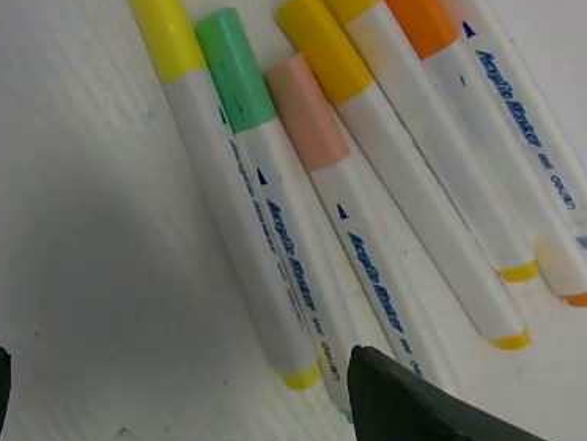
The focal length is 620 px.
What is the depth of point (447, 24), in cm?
16.7
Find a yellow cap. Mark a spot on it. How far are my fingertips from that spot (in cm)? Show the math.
Where the fingertips would meet: pixel (186, 366), depth: about 14.8 cm
Yellow cap: pixel (159, 11), depth: about 15.5 cm
Forward = object depth - fingertip depth = 15.5 - 14.8 = 0.7 cm
Right of the fingertips: about -0.7 cm
Down from the fingertips: about -8.8 cm
Distance = sqrt(forward^2 + right^2 + down^2) = sqrt(0.7^2 + (-0.7)^2 + (-8.8)^2) = 8.9 cm
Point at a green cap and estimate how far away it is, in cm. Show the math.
Position in the image: (222, 40)
Edge pixels: (212, 13), (255, 124)
Size in the image = sqrt((255 - 212)^2 + (124 - 13)^2) = 119 px
True size: about 3.0 cm
Distance from the camera = focal length * true size / size in the image = 620 * 3.0 / 119 = 15.6 cm
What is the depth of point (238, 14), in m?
0.162
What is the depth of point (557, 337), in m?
0.197
